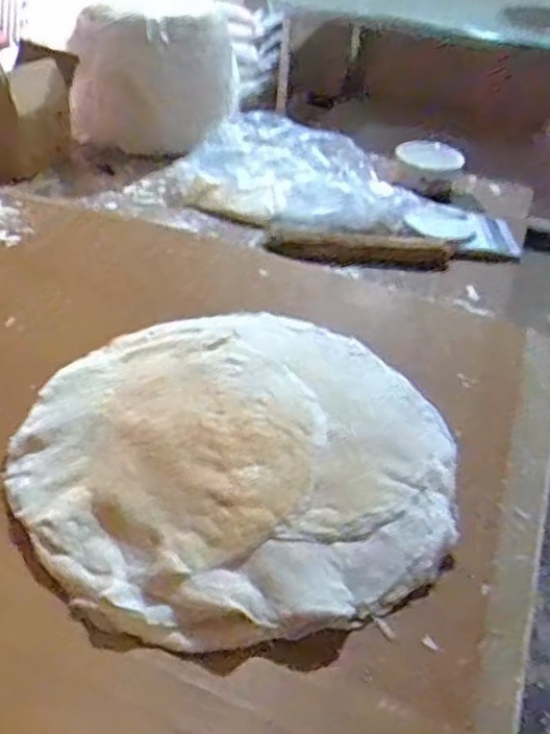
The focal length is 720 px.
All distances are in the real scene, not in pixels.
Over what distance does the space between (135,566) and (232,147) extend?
1.087 m

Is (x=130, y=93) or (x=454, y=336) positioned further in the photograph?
(x=130, y=93)

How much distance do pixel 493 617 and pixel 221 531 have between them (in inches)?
11.69

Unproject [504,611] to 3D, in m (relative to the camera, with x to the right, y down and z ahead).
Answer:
(0.240, 0.256, 0.786)

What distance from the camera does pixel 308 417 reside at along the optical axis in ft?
2.897

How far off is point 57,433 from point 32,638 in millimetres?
254

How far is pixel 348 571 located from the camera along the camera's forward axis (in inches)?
30.10

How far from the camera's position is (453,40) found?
238.1 cm

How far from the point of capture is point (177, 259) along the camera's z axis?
122.3 centimetres

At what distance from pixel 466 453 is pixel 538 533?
0.122m

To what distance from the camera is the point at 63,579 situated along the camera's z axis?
2.395 feet

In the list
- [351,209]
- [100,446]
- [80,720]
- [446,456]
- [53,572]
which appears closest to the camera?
[80,720]

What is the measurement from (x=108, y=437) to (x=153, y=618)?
0.232 metres

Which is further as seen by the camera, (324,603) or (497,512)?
(497,512)

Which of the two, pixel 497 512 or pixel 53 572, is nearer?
pixel 53 572

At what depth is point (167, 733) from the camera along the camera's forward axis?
647 millimetres

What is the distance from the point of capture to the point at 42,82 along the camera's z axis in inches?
57.61

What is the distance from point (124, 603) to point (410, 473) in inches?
14.33

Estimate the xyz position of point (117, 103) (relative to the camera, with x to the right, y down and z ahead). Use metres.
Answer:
(-0.357, -0.596, 1.602)

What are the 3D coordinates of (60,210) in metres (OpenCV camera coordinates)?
(-0.401, -0.294, 1.325)

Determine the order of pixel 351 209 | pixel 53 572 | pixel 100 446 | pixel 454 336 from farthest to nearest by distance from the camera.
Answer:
pixel 351 209, pixel 454 336, pixel 100 446, pixel 53 572

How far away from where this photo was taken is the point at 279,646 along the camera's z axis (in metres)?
0.702

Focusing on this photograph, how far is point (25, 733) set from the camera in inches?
24.74
